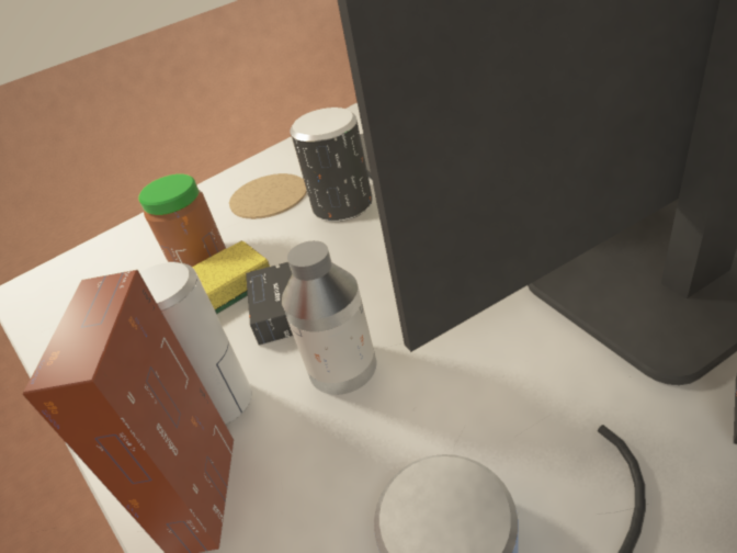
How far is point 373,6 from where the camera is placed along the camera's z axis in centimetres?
22.9

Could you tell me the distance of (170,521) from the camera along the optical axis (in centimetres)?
34.8

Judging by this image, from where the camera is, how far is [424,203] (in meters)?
0.296

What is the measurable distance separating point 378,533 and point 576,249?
0.227m

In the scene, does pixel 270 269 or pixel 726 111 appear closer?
pixel 726 111

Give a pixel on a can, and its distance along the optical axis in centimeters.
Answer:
(332, 164), 60.2 centimeters

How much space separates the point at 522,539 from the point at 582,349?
0.545 ft

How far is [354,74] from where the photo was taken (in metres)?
0.245

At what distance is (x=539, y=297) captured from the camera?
0.498 m

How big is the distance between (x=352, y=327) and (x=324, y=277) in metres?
0.047

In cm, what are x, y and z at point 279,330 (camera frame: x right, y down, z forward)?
(-8.1, 4.9, 51.2)

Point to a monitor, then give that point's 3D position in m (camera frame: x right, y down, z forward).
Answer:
(590, 154), at (0.138, -0.076, 0.345)

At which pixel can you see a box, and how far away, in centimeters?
(136,412), 30.0 centimeters

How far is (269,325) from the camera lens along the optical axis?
0.505 metres

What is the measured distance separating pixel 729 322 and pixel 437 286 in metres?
0.262

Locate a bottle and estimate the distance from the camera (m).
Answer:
(328, 320), 0.406 m

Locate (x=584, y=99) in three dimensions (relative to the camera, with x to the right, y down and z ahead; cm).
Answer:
(12.3, -10.1, 31.8)

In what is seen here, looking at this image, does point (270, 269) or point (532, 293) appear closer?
point (532, 293)

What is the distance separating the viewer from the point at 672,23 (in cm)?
32.4

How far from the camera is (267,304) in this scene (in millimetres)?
518

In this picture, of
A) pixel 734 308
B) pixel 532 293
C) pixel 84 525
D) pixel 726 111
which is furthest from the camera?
pixel 84 525
